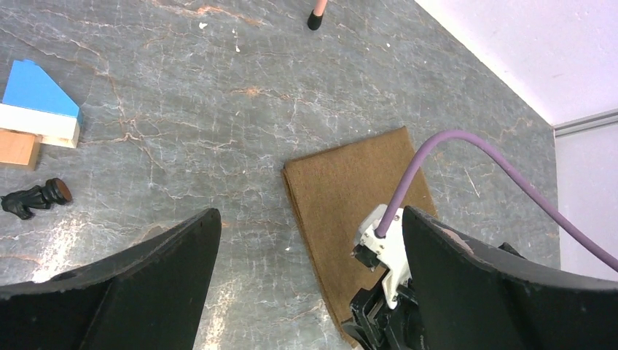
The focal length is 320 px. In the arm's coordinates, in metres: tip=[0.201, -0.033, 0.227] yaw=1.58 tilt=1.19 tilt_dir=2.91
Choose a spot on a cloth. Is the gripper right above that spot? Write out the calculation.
Cloth: at (339, 180)
Going straight down, the gripper lands at: (203, 237)
Error right in the image ≈ 0.179 m
Error up in the image ≈ 0.081 m
Image right, in the arm's axes = (cos(yaw), sin(yaw)) = (cos(1.58), sin(1.58)) = (-0.009, 1.000)
Image up, in the arm's axes = (-sin(yaw), cos(yaw)) = (-1.000, -0.009)
Move = error right × image right + error up × image up = 0.179 × (-0.009, 1.000) + 0.081 × (-1.000, -0.009) = (-0.083, 0.178) m
Target = tip + move = (0.201, -0.033) + (-0.083, 0.178) = (0.118, 0.145) m
Length of the move = √((-0.083)² + 0.178²) = 0.196 m
Lined up (within 0.02 m)? 0.196 ≥ 0.02, so no
